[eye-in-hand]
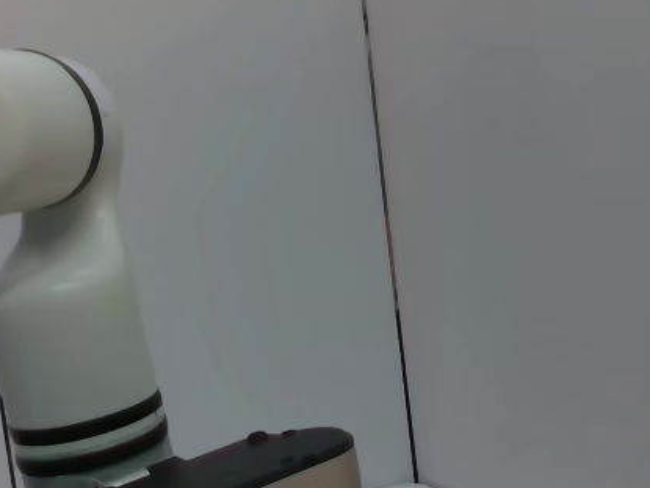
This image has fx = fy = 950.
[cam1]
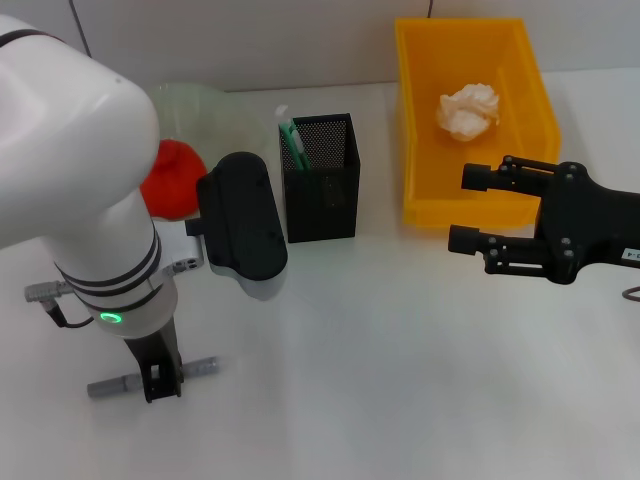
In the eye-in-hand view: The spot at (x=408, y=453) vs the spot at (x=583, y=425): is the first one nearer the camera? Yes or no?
no
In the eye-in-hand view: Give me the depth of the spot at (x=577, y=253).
around 28.5 inches
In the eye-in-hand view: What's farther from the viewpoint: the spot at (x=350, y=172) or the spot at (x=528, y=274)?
the spot at (x=350, y=172)
